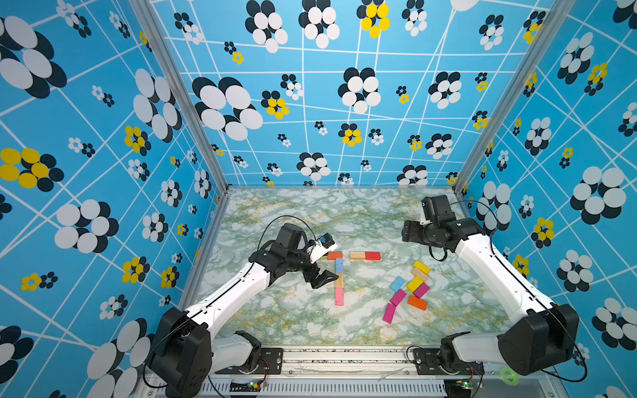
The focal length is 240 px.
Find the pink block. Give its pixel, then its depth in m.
(339, 293), 0.885 m
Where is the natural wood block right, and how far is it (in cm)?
(421, 275), 92.0 cm
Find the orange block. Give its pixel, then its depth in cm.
(412, 300), 87.9 cm
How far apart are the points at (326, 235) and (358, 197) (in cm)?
53.7
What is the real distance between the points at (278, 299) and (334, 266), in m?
0.241
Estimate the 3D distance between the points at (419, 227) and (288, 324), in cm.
53.7
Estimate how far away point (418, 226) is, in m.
0.742
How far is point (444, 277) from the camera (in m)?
0.930
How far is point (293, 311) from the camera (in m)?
0.853
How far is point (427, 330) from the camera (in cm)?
81.1
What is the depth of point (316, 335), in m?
0.804
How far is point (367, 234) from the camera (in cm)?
105.5
